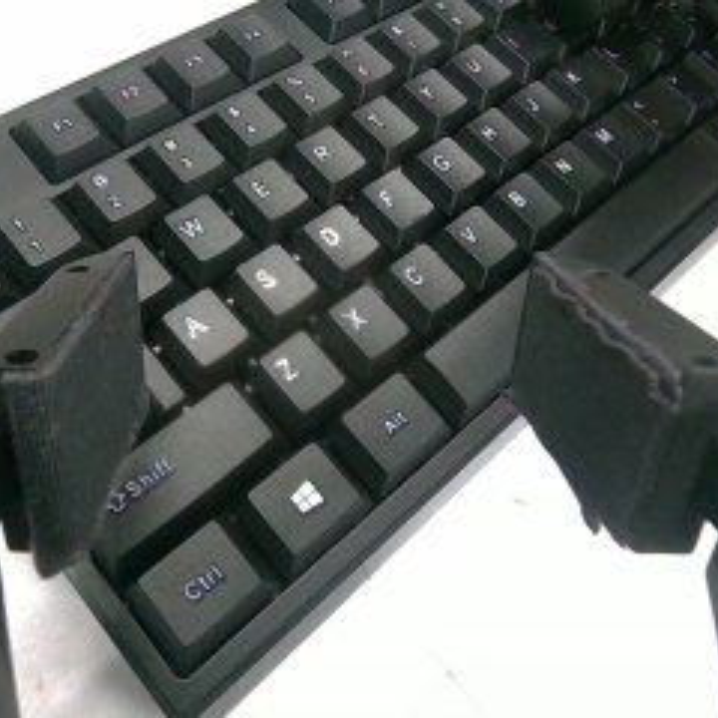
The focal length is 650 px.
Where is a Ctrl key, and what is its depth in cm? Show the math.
Position in the image: (195, 596)
Edge pixels: (151, 636), (245, 557)
Size in pixels = √((245 - 151)² + (636 - 557)²) = 123 px
Actual size ≈ 2.0 cm
Depth = focal length × actual size / size in pixels = 650 × 2.0 / 123 = 10.6 cm
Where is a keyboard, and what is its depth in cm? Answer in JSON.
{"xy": [333, 157], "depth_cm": 15.3}
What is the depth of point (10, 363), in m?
0.077
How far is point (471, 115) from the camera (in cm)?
17.2
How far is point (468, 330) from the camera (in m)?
0.141
